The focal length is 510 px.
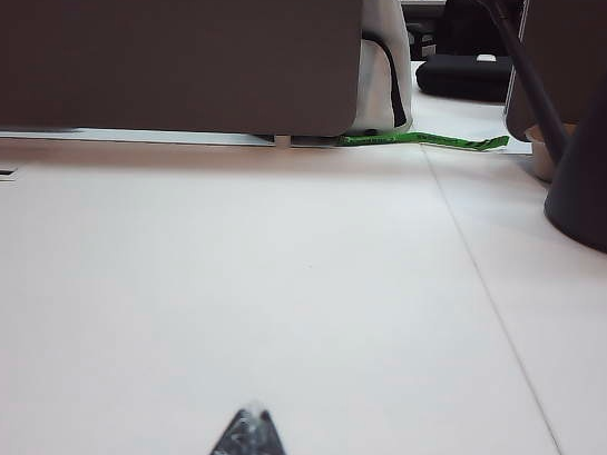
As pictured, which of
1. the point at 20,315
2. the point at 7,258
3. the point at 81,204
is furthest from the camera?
the point at 81,204

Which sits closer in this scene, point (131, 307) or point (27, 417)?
point (27, 417)

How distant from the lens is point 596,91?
1.568 ft

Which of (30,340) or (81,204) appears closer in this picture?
(30,340)

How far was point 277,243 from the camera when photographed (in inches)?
18.65

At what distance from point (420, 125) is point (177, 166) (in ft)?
1.334

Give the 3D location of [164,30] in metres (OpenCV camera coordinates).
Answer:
(-0.175, -0.249, 0.633)

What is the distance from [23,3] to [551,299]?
67.8 cm

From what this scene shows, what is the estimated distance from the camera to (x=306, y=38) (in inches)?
24.73

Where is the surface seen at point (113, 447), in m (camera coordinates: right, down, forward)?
(-0.102, 0.119, 0.276)

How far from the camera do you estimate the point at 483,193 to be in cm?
58.2

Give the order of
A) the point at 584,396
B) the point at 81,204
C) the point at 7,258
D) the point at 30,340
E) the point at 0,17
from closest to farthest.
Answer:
1. the point at 584,396
2. the point at 30,340
3. the point at 7,258
4. the point at 81,204
5. the point at 0,17

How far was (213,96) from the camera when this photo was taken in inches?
26.47

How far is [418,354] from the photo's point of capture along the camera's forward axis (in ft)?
1.129

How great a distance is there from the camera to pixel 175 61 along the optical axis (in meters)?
0.652

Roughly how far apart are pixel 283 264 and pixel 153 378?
0.157 meters

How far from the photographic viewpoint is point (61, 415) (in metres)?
0.295

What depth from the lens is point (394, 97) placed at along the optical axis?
2.398ft

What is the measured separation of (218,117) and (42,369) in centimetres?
43.6

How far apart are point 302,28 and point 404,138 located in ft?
0.726

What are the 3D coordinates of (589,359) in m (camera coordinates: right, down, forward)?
(0.190, 0.088, 0.342)

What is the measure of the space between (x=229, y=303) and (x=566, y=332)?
0.247 metres

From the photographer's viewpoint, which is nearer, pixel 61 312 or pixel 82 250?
pixel 61 312
